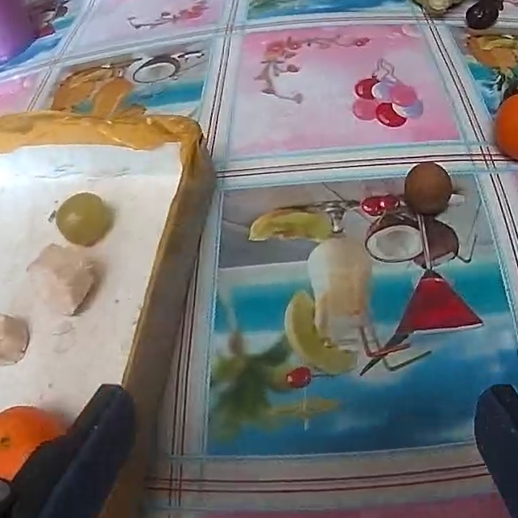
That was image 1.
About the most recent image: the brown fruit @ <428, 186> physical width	23 mm
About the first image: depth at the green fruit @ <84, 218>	215 mm
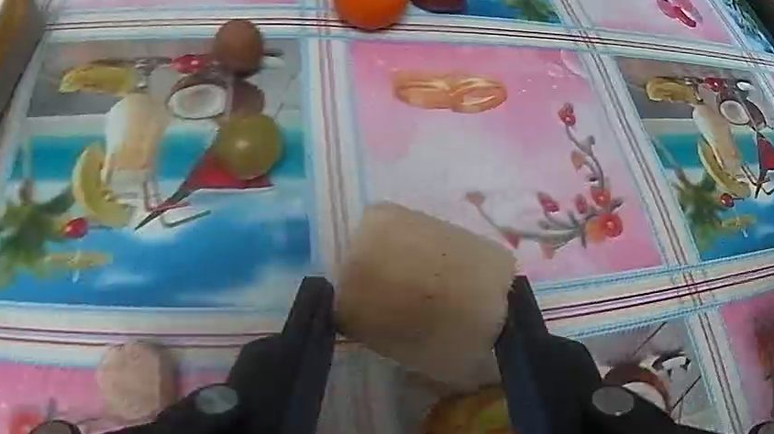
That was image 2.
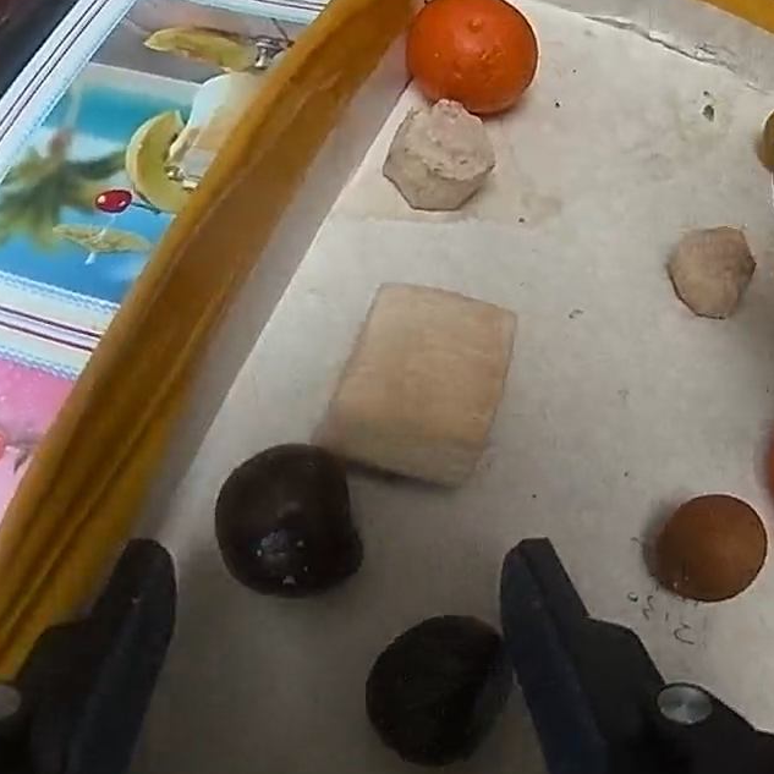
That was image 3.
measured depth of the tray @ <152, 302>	117 mm
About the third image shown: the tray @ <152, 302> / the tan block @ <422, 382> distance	47 mm
